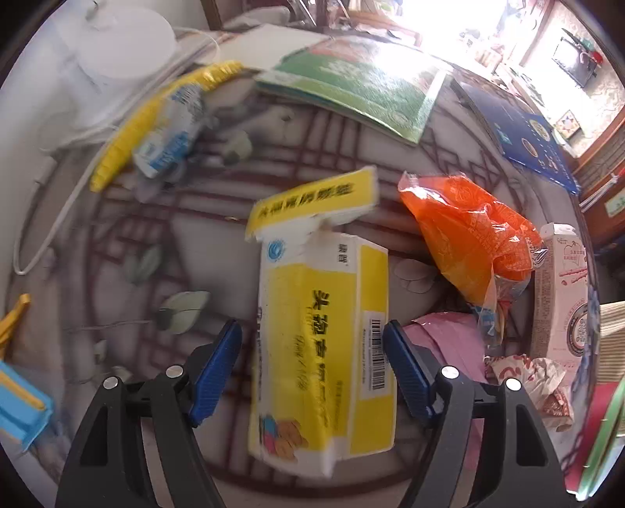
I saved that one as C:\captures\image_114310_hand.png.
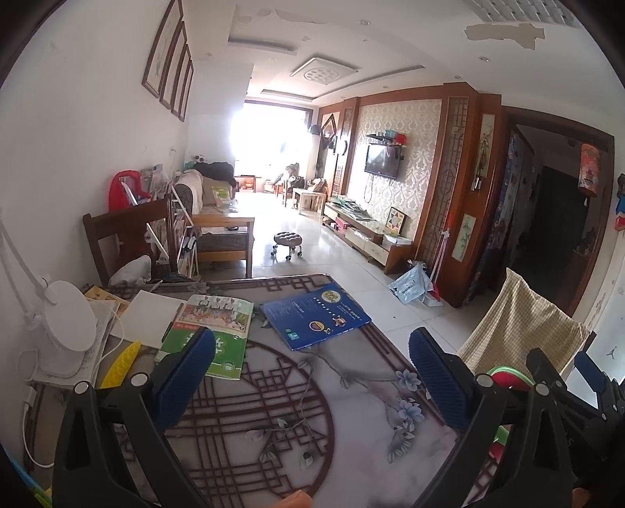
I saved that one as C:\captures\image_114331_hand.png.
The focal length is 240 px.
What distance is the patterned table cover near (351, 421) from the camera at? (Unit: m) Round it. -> 0.36
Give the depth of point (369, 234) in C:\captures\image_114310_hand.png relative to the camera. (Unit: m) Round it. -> 0.16
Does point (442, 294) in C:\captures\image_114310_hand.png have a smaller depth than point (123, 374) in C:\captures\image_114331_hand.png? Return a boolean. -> true
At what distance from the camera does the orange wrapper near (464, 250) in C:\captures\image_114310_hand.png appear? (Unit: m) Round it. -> 0.11
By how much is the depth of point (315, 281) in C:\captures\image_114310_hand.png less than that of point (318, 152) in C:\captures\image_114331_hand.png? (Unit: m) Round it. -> 4.75
